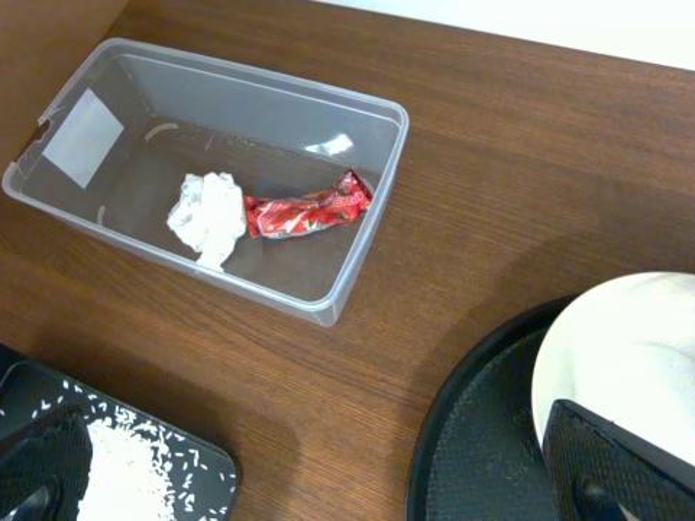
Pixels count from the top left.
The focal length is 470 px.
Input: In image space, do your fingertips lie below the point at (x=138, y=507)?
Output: no
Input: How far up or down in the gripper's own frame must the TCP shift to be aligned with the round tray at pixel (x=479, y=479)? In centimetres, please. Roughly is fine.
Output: 23 cm down
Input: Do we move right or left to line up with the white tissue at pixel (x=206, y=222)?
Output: left
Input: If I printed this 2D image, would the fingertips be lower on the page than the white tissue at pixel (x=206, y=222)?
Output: yes
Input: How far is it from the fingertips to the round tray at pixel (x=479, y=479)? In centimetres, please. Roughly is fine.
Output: roughly 31 cm
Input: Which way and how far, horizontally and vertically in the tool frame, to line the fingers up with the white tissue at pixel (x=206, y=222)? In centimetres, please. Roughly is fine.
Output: 11 cm left; 9 cm down
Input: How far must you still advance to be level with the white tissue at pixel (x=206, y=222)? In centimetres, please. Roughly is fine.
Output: roughly 34 cm
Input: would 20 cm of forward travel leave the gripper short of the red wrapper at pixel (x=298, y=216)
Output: yes
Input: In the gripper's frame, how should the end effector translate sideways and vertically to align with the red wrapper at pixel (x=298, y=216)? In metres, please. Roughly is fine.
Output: 0.02 m left; 0.08 m down
